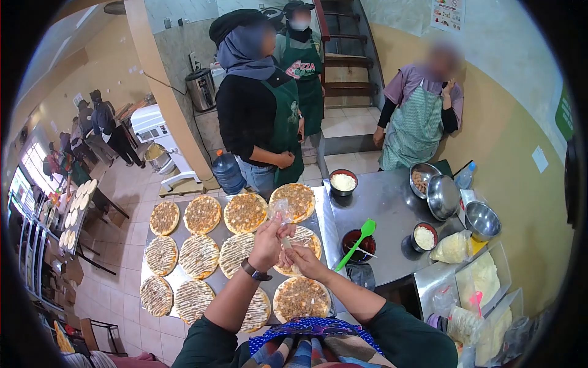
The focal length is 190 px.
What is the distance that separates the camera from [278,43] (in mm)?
1022

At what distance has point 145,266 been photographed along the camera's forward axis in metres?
0.622

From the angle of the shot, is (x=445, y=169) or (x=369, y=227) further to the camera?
(x=445, y=169)

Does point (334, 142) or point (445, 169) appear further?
point (334, 142)

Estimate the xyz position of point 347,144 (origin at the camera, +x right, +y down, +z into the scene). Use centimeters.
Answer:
(50.2, -34.1, 167.3)

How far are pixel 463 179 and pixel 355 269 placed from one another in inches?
32.28

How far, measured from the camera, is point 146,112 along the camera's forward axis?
1181 mm

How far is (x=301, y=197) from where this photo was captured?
2.695 feet

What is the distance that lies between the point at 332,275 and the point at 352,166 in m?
1.308

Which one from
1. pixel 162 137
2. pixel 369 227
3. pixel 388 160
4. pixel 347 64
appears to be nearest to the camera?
pixel 369 227

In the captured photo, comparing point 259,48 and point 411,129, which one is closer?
point 259,48

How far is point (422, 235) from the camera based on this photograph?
0.668 m

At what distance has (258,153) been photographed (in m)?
0.773

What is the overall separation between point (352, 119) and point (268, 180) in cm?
121.7

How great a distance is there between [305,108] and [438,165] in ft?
3.588

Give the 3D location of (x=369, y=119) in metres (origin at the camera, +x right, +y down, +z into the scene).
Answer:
(0.777, -0.630, 1.740)

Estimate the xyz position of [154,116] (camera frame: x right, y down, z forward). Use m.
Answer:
(-1.192, -0.554, 1.215)

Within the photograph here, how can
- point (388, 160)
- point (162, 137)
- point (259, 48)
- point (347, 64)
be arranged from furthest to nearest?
point (347, 64) → point (162, 137) → point (388, 160) → point (259, 48)

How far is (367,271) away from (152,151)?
2259 millimetres

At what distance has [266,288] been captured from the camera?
617 mm

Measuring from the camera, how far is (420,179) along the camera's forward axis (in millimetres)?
912

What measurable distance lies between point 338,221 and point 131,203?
103.28 inches

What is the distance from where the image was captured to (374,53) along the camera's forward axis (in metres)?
1.536
